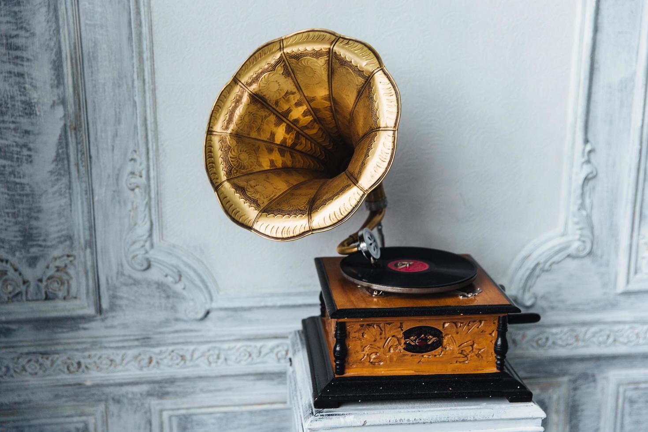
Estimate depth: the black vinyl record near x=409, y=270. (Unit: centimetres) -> I'd say 142.1 cm.
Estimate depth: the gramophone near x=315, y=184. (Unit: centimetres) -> I'd say 146.2 cm.
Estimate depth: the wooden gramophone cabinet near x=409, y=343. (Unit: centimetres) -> I'd say 135.7 cm.
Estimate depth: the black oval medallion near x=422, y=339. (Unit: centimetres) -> I'd say 135.6 cm.
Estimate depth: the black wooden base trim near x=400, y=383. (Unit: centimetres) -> I'd say 135.4 cm.
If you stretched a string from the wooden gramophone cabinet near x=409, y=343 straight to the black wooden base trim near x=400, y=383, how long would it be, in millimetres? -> It comes to 71 mm.
